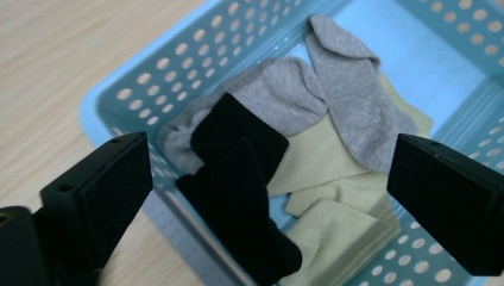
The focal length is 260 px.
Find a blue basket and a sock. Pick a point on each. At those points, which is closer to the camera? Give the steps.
Blue basket: pixel (434, 38), depth ≈ 24.9 cm
Sock: pixel (370, 122), depth ≈ 20.8 cm
Comparison: 20.8 < 24.9
Answer: sock
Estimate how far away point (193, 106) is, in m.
0.215
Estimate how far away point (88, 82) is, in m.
0.233
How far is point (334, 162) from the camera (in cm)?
21.2
